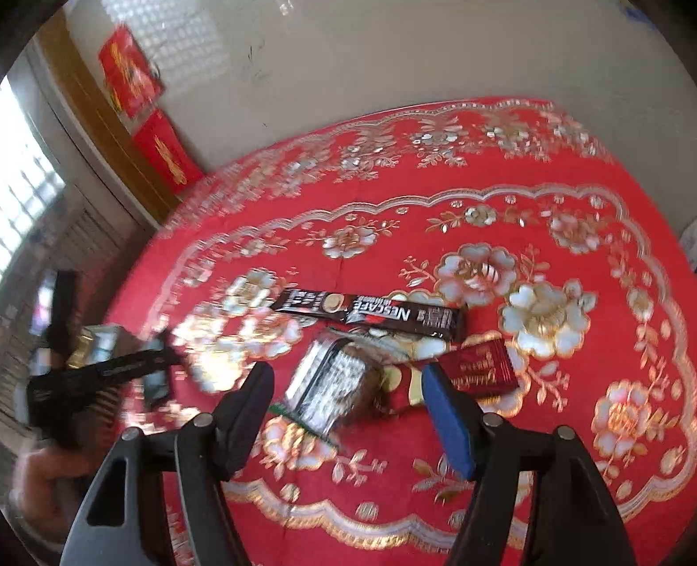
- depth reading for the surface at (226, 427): 0.07 m
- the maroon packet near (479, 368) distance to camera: 0.13 m
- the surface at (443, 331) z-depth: 0.15 m
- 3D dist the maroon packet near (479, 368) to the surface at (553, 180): 0.21 m
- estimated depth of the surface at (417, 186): 0.26 m
